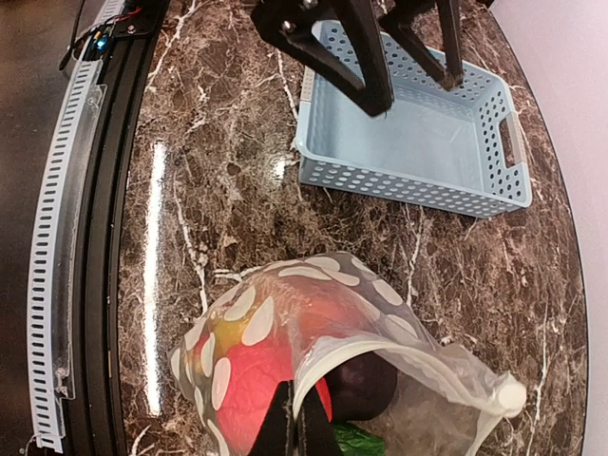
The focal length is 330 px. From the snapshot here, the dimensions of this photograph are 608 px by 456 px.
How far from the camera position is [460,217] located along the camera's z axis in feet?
1.303

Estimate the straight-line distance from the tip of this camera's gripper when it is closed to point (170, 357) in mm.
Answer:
262

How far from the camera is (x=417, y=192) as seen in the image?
1.131 ft

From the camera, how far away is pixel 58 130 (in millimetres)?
347

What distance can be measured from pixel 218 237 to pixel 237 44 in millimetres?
291

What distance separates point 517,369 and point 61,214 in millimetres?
631

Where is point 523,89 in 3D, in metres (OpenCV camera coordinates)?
(0.460, -0.279, 0.502)

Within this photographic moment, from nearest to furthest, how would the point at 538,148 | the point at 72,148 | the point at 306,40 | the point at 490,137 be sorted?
the point at 306,40, the point at 72,148, the point at 490,137, the point at 538,148

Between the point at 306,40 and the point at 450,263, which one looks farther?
the point at 450,263

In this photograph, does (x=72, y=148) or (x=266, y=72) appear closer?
(x=72, y=148)

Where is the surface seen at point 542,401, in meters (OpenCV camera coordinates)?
(0.376, 0.262, 0.345)

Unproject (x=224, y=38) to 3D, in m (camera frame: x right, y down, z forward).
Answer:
(-0.105, -0.284, 0.422)

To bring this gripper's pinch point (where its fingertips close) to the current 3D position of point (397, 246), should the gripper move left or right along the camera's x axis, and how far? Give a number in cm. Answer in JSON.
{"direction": "right", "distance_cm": 12.1}

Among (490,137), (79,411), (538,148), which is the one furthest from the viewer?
(538,148)

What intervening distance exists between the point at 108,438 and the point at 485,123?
0.647 m

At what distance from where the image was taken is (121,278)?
31.8 centimetres

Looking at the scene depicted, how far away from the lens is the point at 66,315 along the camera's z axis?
0.295 m

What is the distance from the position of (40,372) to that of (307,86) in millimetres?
440

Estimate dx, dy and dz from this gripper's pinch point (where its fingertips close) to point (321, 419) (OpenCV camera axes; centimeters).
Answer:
(0.6, -0.6, -2.4)

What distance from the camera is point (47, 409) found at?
0.260 m

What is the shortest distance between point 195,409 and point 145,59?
1.509ft

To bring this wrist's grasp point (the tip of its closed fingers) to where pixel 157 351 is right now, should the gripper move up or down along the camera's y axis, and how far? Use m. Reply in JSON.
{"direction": "down", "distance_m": 0.077}

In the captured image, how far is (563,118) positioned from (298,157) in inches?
21.32

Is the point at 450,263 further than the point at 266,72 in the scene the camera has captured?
No

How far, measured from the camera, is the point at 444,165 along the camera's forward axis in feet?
1.355

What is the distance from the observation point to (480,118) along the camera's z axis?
0.429 m

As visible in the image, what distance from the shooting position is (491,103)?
1.318 feet
